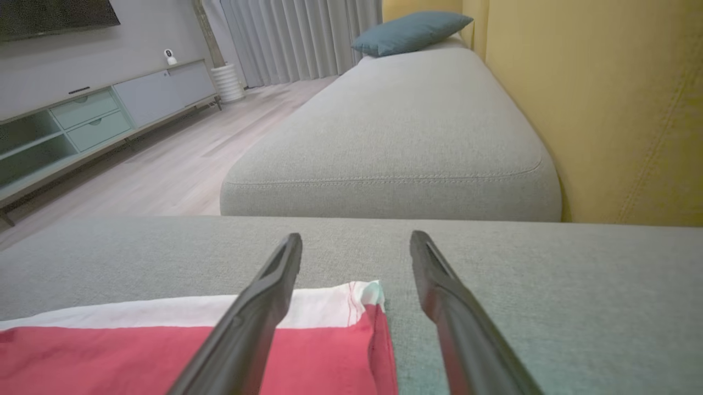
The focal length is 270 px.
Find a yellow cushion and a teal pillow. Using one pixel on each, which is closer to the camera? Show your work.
Yellow cushion: at (594, 62), depth ≈ 30.2 cm
Teal pillow: at (401, 36), depth ≈ 123.3 cm
Comparison: 30.2 < 123.3
Closer: yellow cushion
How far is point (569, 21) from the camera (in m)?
0.360
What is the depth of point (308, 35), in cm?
318.1
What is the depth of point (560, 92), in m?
0.387
